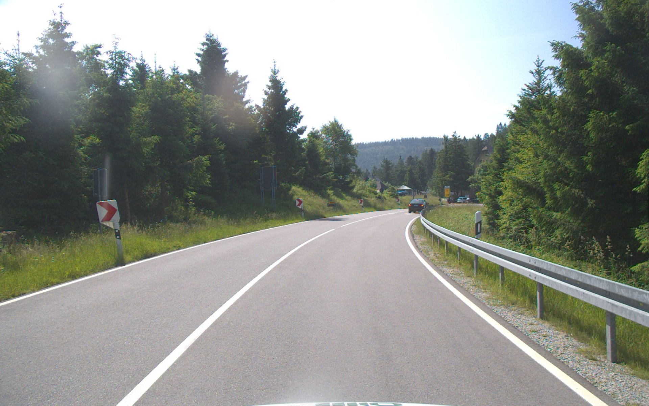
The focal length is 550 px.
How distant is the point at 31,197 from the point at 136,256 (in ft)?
33.8

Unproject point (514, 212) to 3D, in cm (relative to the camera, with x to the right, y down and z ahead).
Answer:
(1045, 71, 3091)

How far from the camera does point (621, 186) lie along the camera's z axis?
18.9 metres

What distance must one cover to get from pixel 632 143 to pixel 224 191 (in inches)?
1057

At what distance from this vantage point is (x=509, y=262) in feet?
29.4

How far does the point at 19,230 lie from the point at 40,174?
173 inches

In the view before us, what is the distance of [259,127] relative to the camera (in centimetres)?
4652

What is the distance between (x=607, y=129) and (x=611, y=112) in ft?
1.73

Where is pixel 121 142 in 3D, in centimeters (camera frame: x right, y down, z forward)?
(-984, -255, 2578)

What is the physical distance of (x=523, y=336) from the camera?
6324 millimetres

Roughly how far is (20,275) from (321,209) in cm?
3847

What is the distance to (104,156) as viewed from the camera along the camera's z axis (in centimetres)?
2488

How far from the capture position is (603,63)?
17288 mm

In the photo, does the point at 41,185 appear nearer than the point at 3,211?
No

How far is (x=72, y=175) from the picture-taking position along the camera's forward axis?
22.1 m

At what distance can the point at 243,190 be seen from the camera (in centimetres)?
4087

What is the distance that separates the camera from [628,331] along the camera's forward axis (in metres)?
6.14

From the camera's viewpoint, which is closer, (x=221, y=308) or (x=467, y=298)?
(x=221, y=308)

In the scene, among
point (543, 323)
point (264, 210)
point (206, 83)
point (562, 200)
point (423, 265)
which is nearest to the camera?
point (543, 323)

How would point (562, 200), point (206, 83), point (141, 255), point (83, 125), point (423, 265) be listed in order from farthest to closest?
point (206, 83)
point (83, 125)
point (562, 200)
point (141, 255)
point (423, 265)

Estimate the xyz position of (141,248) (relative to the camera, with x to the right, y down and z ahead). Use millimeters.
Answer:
(-5141, 1257, 14890)

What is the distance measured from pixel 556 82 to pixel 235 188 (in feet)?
89.9

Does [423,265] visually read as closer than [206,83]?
Yes
